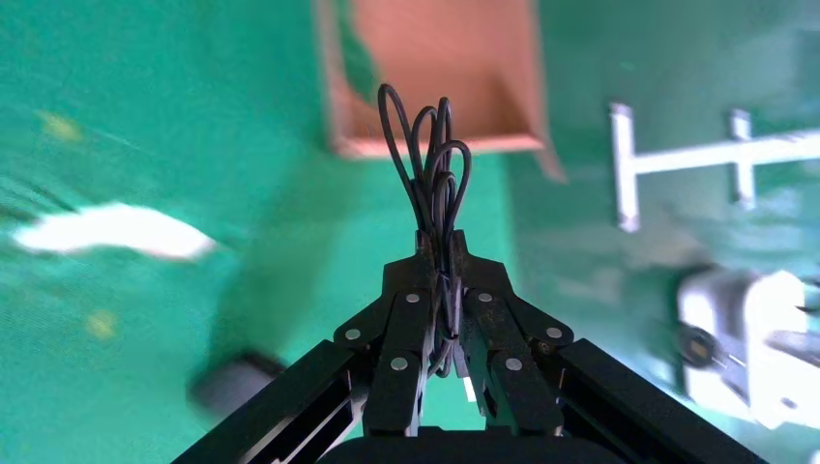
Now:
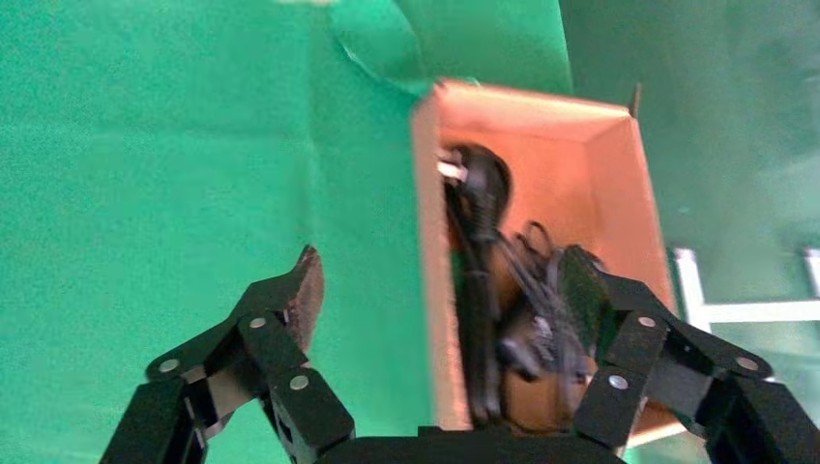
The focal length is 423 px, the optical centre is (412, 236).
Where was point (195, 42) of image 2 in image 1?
out of view
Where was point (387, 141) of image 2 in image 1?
out of view
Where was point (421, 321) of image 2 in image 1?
[313, 38]
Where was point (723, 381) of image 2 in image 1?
on the gripper
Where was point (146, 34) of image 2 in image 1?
out of view
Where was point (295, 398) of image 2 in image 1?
on the gripper
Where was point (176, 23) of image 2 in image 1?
out of view
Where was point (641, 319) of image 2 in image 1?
on the gripper
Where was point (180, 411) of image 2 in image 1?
on the gripper
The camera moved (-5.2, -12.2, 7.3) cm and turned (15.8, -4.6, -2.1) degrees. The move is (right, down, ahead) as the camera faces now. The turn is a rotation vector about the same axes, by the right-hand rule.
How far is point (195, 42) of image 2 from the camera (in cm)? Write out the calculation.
Same point in image 1: out of view, so can't triangulate
Depth ≈ 26.8 cm
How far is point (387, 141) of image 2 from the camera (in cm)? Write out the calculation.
Same point in image 1: out of view, so can't triangulate
Depth ≈ 31.3 cm
